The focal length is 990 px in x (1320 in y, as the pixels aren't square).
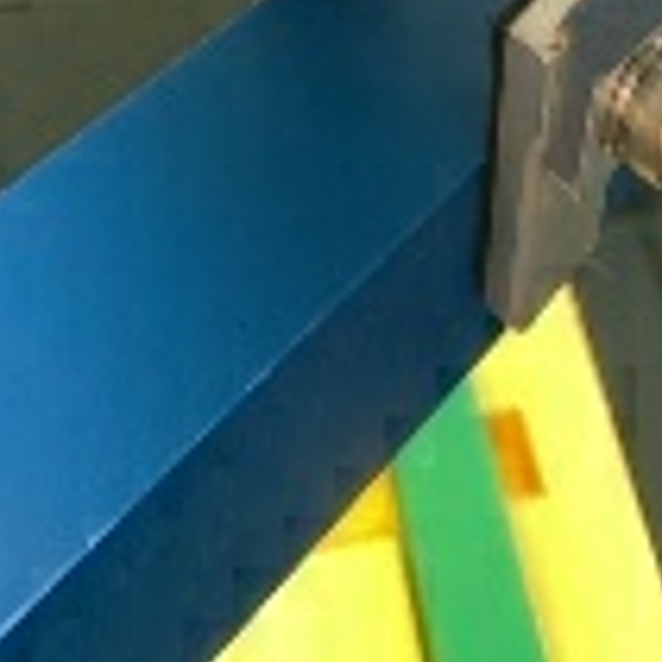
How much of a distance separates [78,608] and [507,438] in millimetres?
347

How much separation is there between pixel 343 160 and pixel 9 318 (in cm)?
4.1

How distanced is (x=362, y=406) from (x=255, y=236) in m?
0.022

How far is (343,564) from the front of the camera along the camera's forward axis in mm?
391

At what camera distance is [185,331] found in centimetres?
10.5

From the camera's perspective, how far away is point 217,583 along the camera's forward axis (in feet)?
0.370

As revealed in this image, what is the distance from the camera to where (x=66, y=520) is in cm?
9.3

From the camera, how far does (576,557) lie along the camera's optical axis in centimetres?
38.7

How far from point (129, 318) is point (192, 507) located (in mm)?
17

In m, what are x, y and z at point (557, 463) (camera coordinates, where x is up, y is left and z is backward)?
(-0.042, -0.095, -0.407)

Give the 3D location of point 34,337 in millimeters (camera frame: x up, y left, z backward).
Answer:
(-1, 31, -105)

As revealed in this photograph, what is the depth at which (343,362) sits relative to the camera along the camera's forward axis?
0.372 feet

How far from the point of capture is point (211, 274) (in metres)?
0.109

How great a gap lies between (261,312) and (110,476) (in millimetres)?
21

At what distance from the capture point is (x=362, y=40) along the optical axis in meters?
0.130

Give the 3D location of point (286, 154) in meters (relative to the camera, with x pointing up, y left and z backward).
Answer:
(0.016, 0.005, -0.119)

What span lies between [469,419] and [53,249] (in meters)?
0.289

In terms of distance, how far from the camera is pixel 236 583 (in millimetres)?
117
